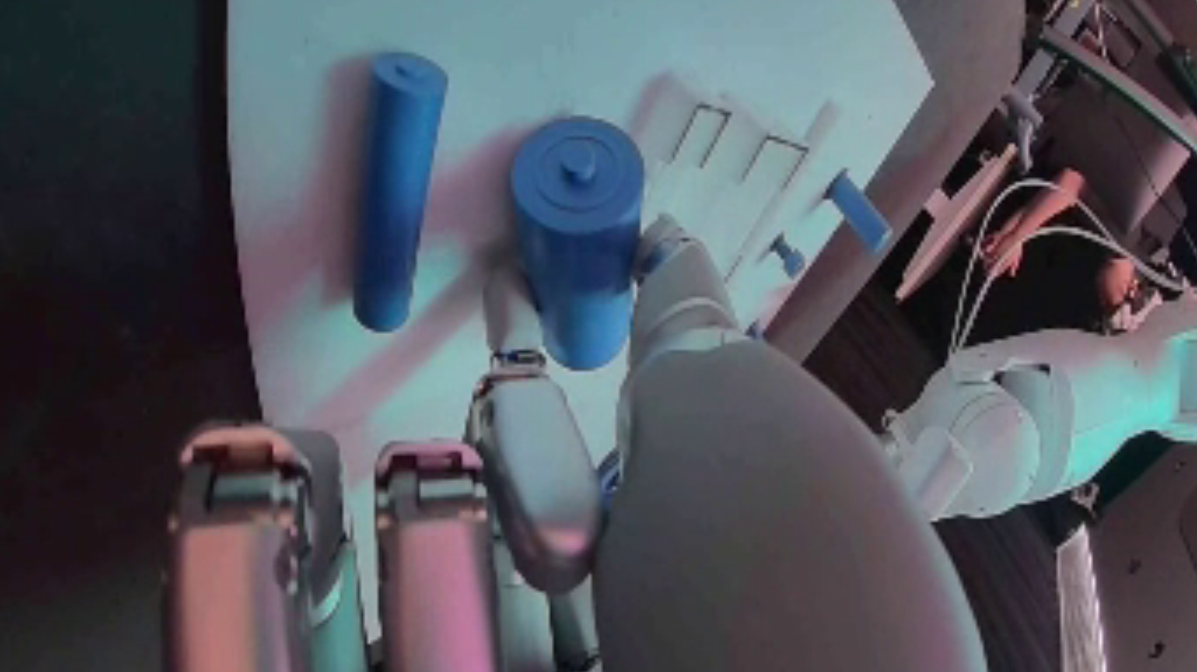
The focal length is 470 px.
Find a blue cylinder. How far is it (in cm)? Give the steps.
Pixel: (579, 183)
Opposite edges: (519, 245), (635, 245)
Size in the image = 635 − 519 = 116 px
Actual size ≈ 2.8 cm
Depth = focal length × actual size ÷ size in the image = 470 × 2.8 ÷ 116 = 11.3 cm
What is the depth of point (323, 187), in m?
0.08
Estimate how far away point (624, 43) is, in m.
0.11
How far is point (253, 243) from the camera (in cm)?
7.6
